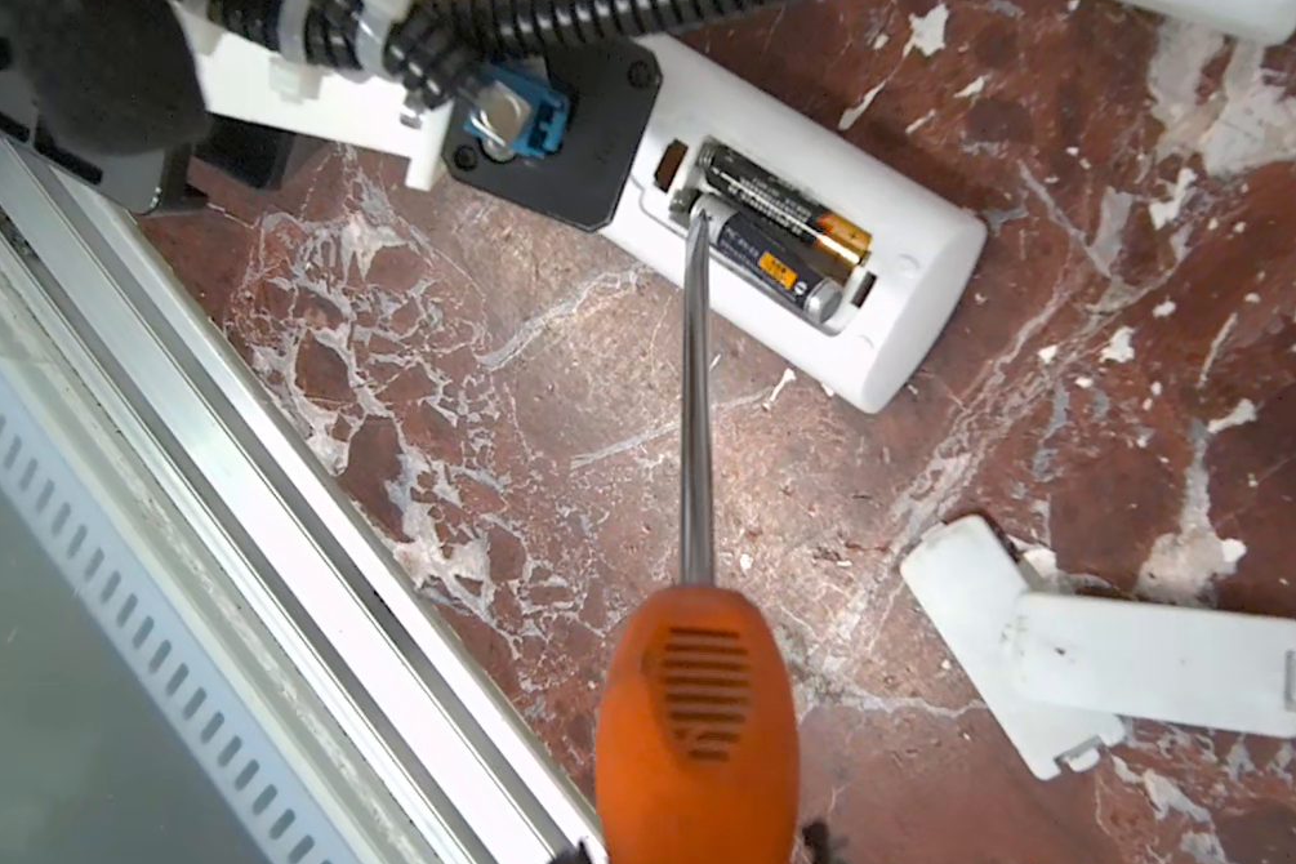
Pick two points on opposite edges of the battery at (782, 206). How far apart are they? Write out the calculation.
Real span ≈ 4.6 cm
Endpoints: (704, 154), (865, 261)
Span in pixels = √((865 - 704)² + (261 - 154)²) = 193 px
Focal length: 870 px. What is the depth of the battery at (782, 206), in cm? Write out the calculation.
Distance from the camera = focal length · real span / span in pixels = 870 · 4.6 / 193 = 20.7 cm
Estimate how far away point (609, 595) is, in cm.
26.3
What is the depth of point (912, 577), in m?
0.223
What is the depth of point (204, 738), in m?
0.334
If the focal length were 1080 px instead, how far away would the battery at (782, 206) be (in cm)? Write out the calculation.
Distance from the camera = focal length · real span / span in pixels = 1080 · 4.6 / 193 = 25.7 cm
